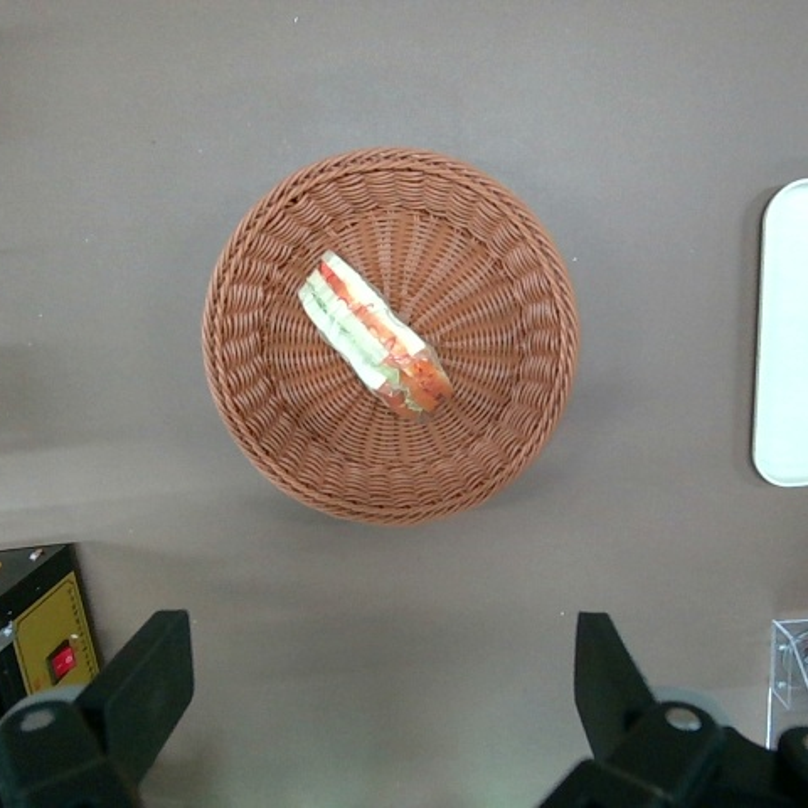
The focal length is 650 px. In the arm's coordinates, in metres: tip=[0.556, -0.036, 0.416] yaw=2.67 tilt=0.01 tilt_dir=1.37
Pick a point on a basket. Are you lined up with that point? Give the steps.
Basket: at (453, 251)
Spot straight below the gripper: (416, 402)
Gap right in the image ≈ 0.030 m
Gap up in the image ≈ 0.114 m
Image right, in the arm's axes = (cos(yaw), sin(yaw)) = (cos(2.67), sin(2.67)) = (-0.891, 0.454)
Image up, in the arm's axes = (-sin(yaw), cos(yaw)) = (-0.454, -0.891)
Move = gap right × image right + gap up × image up = 0.030 × (-0.891, 0.454) + 0.114 × (-0.454, -0.891) = (-0.078, -0.088) m
Target = tip + move = (0.556, -0.036) + (-0.078, -0.088) = (0.478, -0.124) m
Distance to move = √((-0.078)² + (-0.088)²) = 0.118 m
Lined up (within 0.02 m)? 0.118 ≥ 0.02, so no
